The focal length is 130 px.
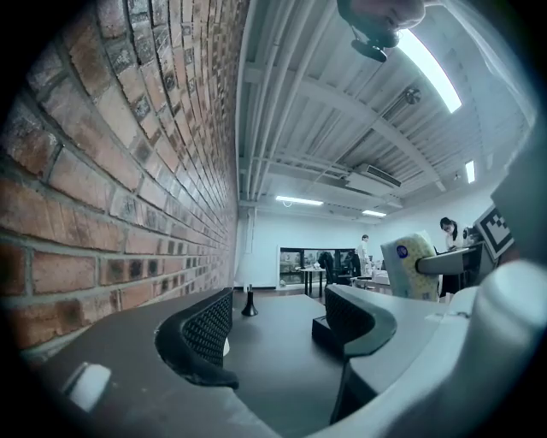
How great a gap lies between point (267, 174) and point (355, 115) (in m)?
1.893

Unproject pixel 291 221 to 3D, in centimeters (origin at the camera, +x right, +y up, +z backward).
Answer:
(53.1, -7.7, -448.3)

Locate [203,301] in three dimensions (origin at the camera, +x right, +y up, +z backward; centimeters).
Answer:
(-5.1, -5.7, -7.4)

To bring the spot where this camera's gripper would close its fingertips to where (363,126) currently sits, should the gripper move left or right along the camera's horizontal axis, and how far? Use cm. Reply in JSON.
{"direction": "right", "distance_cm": 138.5}

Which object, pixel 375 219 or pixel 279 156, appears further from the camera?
pixel 375 219

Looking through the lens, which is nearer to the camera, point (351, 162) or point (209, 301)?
point (209, 301)

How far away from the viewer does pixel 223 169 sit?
1.070 m

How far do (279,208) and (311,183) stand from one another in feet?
4.582

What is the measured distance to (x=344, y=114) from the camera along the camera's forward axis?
4.782 feet

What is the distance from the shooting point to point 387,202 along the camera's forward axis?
11.605 feet

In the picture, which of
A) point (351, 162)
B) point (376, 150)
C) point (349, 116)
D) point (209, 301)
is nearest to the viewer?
point (209, 301)

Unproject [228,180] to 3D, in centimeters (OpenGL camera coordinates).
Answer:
(-57.3, 47.4, -144.7)

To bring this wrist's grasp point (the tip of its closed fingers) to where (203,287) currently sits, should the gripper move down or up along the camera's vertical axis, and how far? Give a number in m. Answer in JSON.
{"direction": "down", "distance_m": 0.395}

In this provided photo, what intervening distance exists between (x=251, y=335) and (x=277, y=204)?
368.1 centimetres

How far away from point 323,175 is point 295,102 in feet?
5.753

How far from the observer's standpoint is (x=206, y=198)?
2.334ft

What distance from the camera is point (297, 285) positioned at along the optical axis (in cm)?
409.3

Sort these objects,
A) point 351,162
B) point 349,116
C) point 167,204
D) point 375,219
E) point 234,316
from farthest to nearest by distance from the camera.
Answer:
point 375,219, point 351,162, point 349,116, point 234,316, point 167,204

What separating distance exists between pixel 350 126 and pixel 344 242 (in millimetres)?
4238

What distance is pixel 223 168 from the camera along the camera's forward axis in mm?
1069

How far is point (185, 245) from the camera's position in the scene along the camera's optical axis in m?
0.478

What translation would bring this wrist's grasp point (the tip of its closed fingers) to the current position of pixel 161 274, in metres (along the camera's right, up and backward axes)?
(-0.355, -0.111, -0.187)

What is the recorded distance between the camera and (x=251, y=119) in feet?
5.488

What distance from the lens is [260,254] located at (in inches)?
156.89

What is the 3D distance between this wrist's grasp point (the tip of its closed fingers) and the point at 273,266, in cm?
417.0

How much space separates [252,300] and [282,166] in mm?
2527

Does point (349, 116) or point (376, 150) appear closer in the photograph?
point (349, 116)
